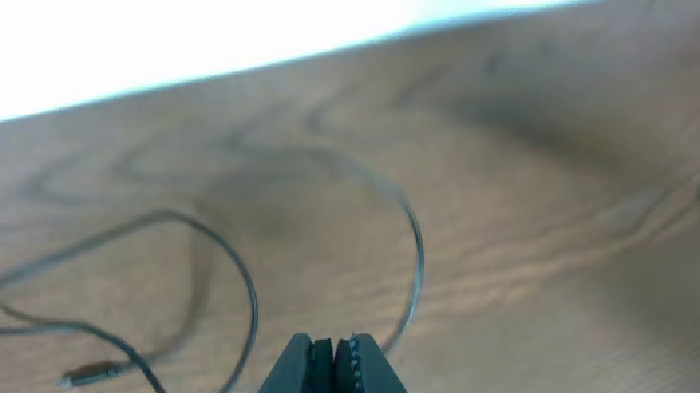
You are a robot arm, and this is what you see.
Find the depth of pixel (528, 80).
Its depth is about 55.4 cm.

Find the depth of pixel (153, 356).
Its depth is about 35.7 cm.

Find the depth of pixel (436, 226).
Its depth is about 44.5 cm.

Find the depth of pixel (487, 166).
Its depth is about 48.7 cm.

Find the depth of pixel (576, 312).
Its depth is about 41.9 cm.

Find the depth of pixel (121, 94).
Its depth is about 47.6 cm.

